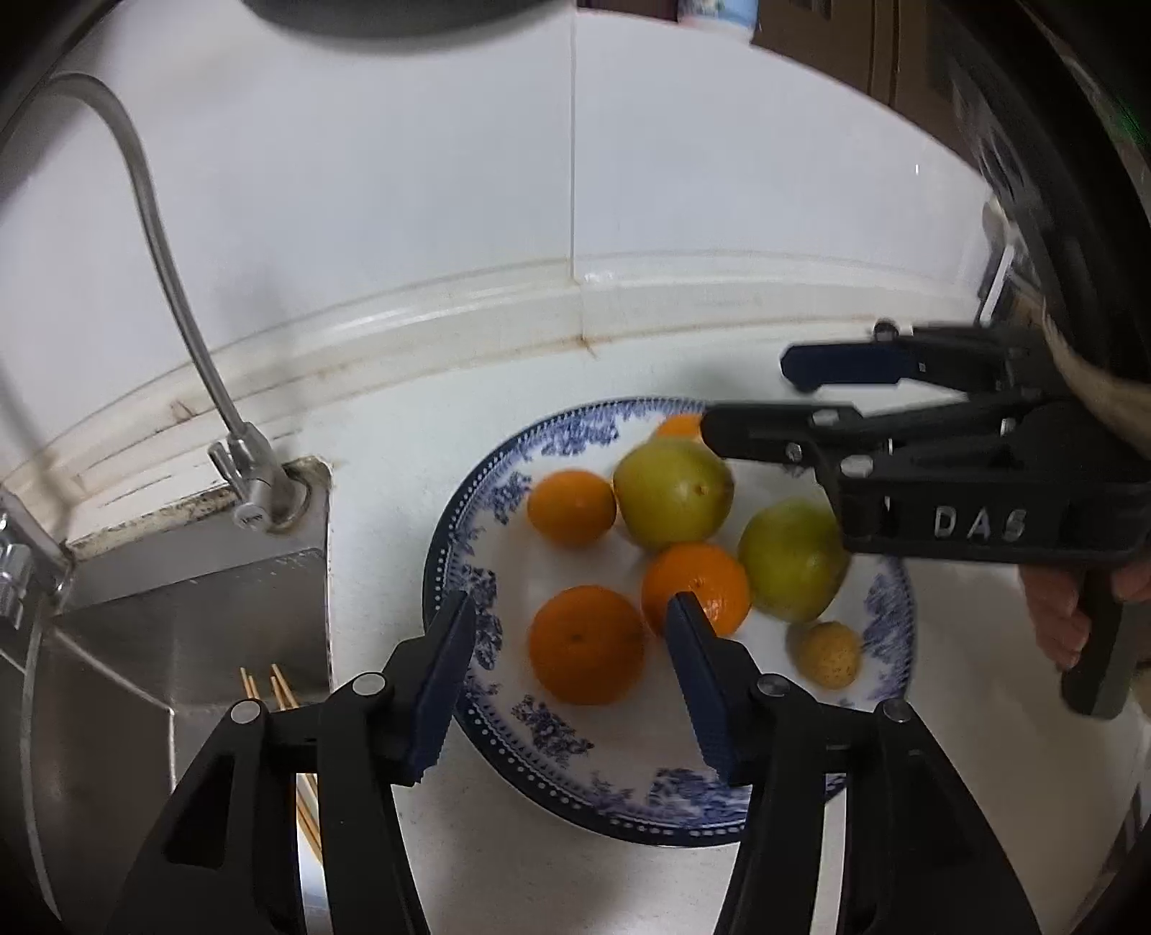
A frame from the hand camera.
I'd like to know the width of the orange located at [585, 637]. 3.7 centimetres
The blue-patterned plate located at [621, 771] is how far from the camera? 12.4 centimetres
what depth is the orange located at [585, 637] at 13.3 centimetres
